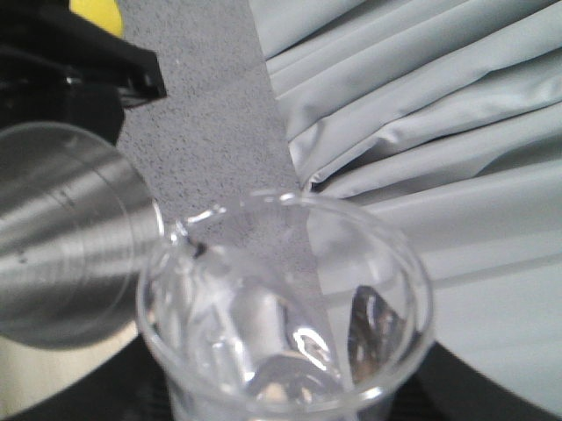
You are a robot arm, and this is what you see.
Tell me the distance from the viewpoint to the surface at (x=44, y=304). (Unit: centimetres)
10.1
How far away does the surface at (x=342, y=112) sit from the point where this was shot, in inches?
21.9
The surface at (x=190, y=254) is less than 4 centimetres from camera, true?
no
